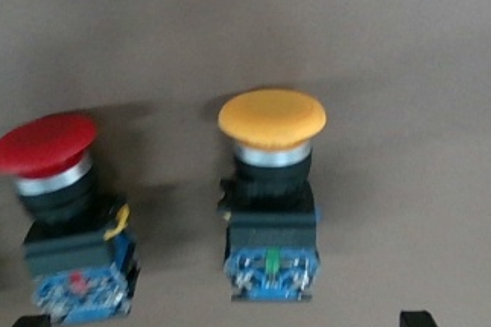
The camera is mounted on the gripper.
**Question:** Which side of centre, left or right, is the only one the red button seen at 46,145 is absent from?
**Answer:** right

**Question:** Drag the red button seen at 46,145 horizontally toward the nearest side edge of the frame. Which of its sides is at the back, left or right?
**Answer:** right

